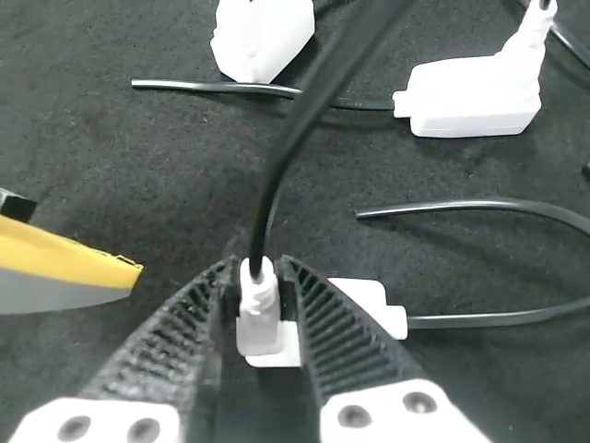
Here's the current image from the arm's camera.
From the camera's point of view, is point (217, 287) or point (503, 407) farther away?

point (503, 407)

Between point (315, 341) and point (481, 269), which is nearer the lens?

point (315, 341)

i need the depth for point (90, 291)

131 mm

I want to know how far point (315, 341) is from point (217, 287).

33 mm

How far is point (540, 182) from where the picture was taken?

172 mm

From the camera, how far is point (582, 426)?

137 mm

